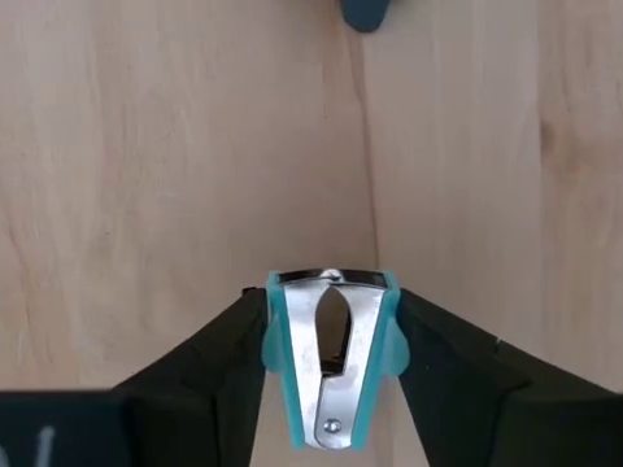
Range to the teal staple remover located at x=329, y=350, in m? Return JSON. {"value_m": 0.110}
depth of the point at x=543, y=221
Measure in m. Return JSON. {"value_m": 0.121}
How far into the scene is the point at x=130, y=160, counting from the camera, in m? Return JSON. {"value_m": 0.116}
